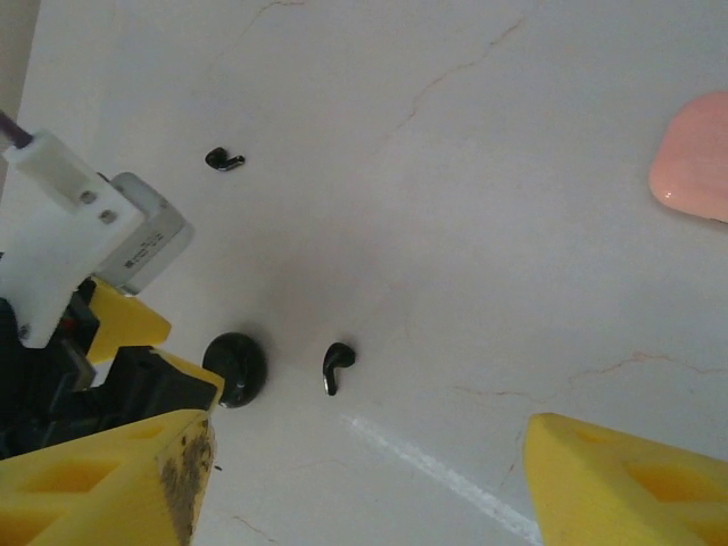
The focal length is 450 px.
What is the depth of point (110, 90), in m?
0.428
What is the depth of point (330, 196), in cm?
27.4
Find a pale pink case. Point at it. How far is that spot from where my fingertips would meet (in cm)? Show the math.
Where the fingertips would meet: at (368, 433), depth ~ 9.4 cm
Pale pink case: at (694, 154), depth ~ 16.1 cm
Ahead = object depth - fingertip depth = 16.1 - 9.4 = 6.7 cm
Right of the fingertips ~ 12.1 cm
Down from the fingertips ~ -7.7 cm
Straight-line distance = sqrt(ahead**2 + right**2 + down**2) = sqrt(6.7**2 + 12.1**2 + (-7.7)**2) = 15.8 cm
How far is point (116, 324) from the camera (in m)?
0.257
